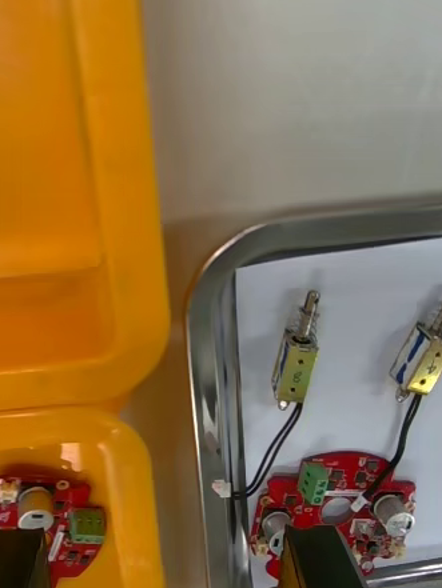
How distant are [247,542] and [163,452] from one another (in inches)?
3.01

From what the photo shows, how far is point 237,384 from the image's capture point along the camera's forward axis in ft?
0.82

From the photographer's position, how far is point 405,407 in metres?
0.28

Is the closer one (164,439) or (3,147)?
(3,147)

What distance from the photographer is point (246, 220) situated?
8.66 inches

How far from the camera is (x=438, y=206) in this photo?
0.20 m

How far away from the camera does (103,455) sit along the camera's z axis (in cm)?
17.5

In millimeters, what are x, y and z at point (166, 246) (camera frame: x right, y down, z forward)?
(-23, -20, 218)

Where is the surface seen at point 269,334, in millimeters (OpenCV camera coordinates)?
(21, 18, 242)

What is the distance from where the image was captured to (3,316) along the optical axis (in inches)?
7.34

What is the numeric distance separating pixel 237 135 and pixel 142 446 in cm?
12.1

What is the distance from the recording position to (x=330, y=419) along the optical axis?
0.27 meters

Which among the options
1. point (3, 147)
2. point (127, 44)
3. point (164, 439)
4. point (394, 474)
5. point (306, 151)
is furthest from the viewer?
point (394, 474)

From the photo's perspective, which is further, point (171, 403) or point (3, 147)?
point (171, 403)

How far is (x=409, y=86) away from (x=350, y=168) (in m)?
0.04

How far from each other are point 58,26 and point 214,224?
3.68 inches

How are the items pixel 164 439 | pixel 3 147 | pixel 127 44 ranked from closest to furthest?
pixel 127 44 < pixel 3 147 < pixel 164 439

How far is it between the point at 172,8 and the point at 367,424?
212 millimetres

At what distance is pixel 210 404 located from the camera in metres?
0.23

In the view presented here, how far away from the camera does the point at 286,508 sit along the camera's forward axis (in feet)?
0.93

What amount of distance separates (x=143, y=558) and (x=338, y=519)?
0.452ft

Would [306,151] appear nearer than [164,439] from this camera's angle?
Yes

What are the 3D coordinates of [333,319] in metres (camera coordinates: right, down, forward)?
(0.051, 0.012, 0.245)
